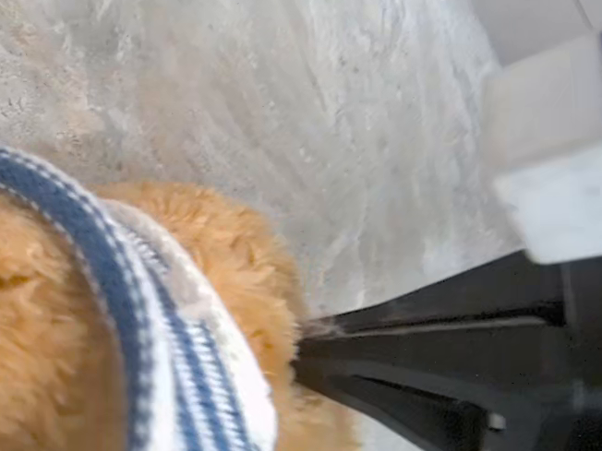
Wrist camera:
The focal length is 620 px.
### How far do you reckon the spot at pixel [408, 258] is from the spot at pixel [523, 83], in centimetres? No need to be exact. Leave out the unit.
34

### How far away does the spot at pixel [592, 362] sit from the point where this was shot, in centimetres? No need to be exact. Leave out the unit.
19

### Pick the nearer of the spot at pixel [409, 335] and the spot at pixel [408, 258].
spot at pixel [409, 335]

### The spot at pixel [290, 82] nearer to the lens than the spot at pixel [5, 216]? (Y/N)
N

